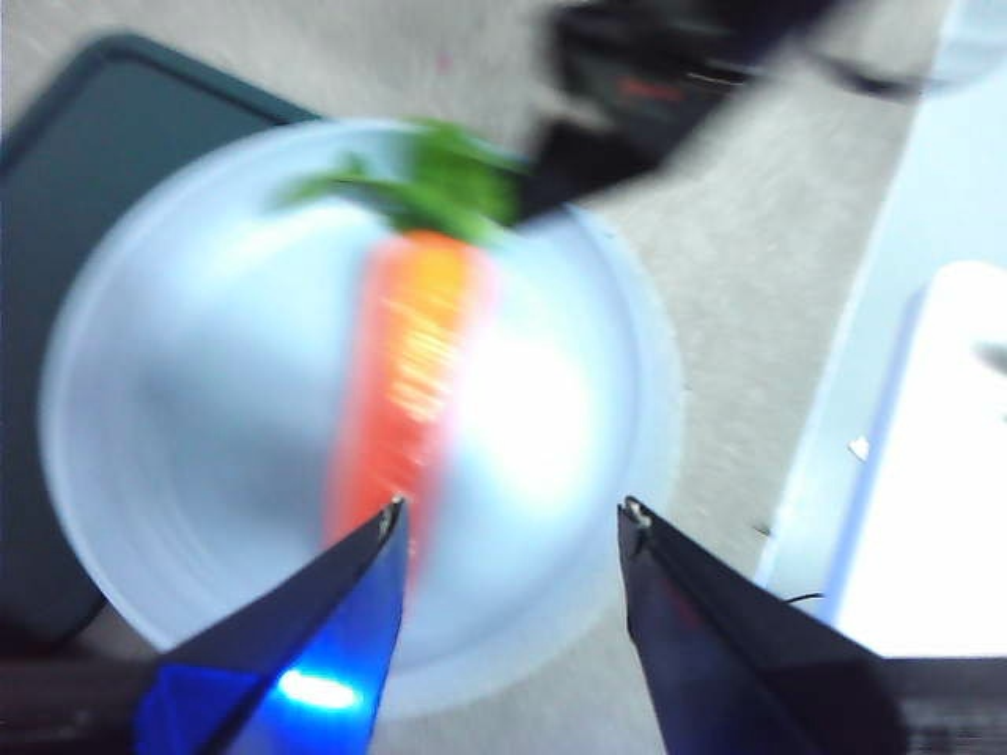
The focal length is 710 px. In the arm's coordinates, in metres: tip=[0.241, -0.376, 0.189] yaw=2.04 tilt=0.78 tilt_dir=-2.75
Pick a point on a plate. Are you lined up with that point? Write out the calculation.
Plate: pixel (159, 315)
Spot straight below the gripper: (486, 613)
Offset right in the image ≈ -0.133 m
Offset up in the image ≈ 0.110 m
Image right, in the arm's axes = (cos(yaw), sin(yaw)) = (cos(2.04), sin(2.04)) = (-0.452, 0.892)
Image up, in the arm's axes = (-sin(yaw), cos(yaw)) = (-0.892, -0.452)
Move = offset right × image right + offset up × image up = -0.133 × (-0.452, 0.892) + 0.110 × (-0.892, -0.452) = (-0.038, -0.168) m
Target = tip + move = (0.241, -0.376) + (-0.038, -0.168) = (0.203, -0.544) m
Length of the move = √((-0.038)² + (-0.168)²) = 0.172 m
Lined up (within 0.02 m)? 0.172 ≥ 0.02, so no
